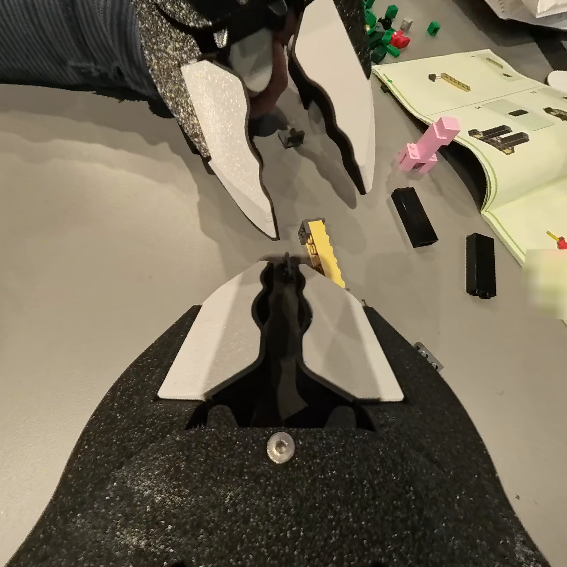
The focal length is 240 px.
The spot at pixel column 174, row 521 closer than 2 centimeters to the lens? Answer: no
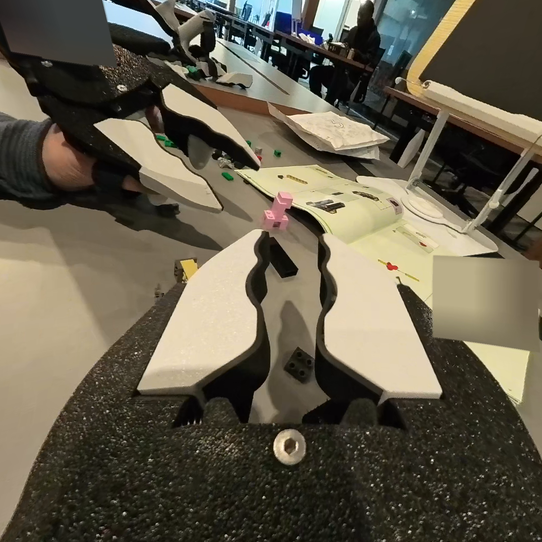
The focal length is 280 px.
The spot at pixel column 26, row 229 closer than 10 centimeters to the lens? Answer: no
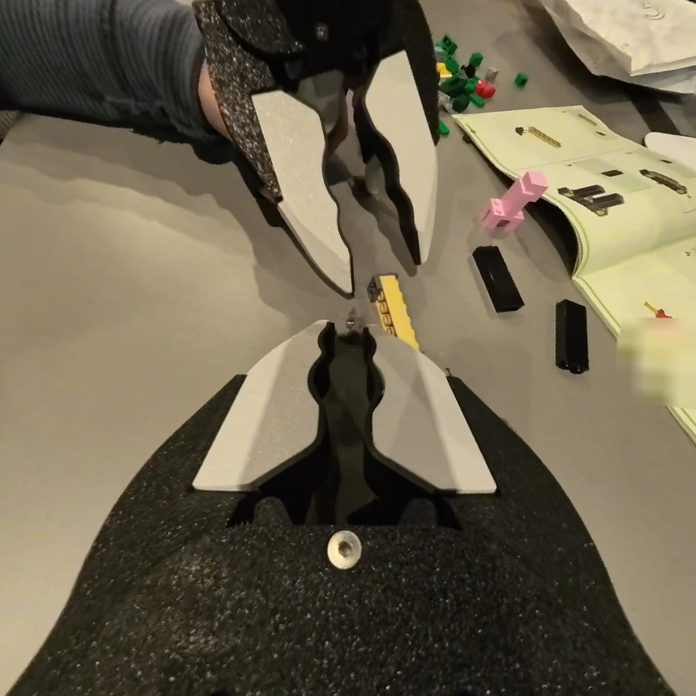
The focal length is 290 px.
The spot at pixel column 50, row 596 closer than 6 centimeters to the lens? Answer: no
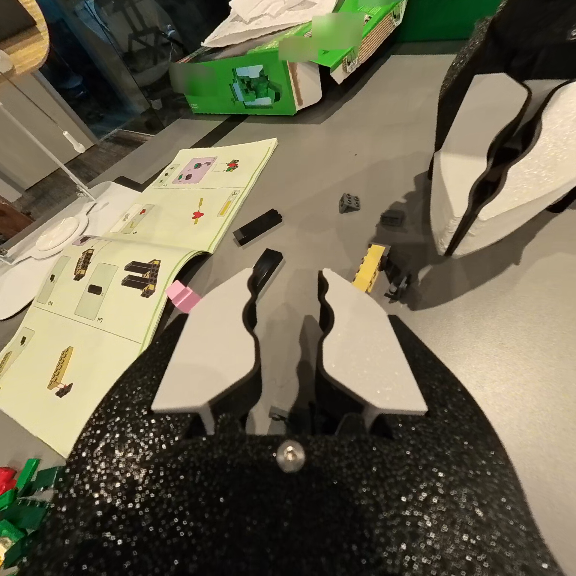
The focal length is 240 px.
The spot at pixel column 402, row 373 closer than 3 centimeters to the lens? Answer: no
